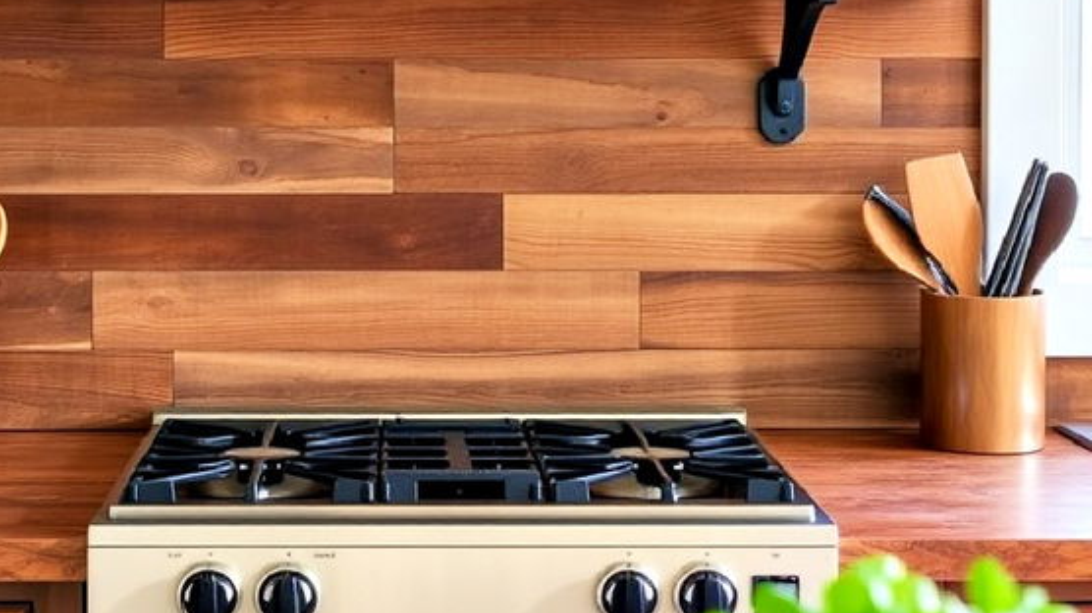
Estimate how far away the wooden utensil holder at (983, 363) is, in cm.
242.2
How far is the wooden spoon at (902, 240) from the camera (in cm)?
254.5
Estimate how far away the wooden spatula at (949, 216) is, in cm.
254.3
